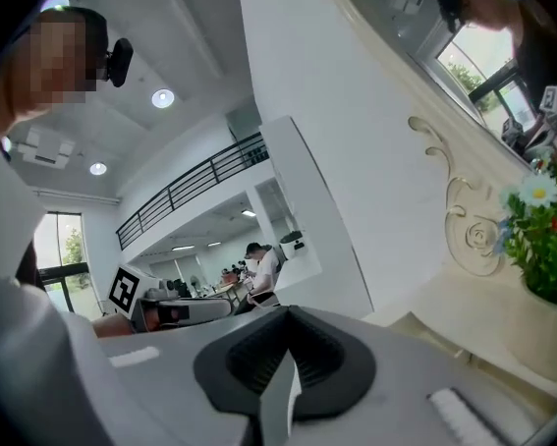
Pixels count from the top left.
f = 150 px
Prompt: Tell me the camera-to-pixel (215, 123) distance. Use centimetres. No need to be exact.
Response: Roughly 375 cm.

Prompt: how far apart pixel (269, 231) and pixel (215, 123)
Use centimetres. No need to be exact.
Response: Roughly 355 cm.

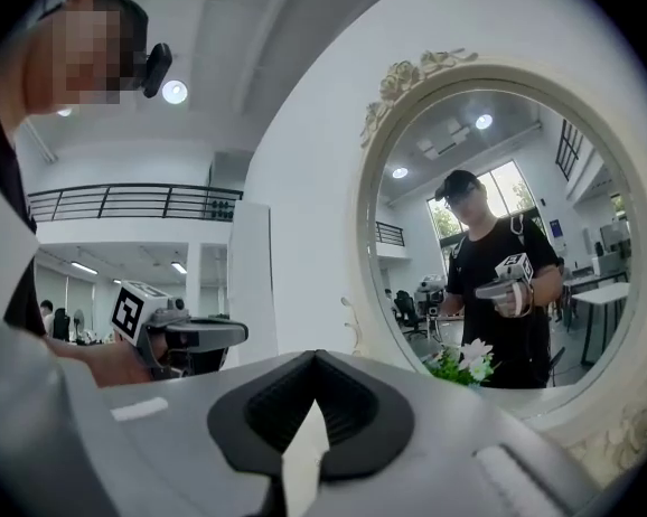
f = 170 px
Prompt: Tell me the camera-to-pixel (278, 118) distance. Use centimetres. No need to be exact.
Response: Roughly 129 cm.

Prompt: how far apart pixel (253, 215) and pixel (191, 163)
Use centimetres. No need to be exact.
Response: Roughly 375 cm.

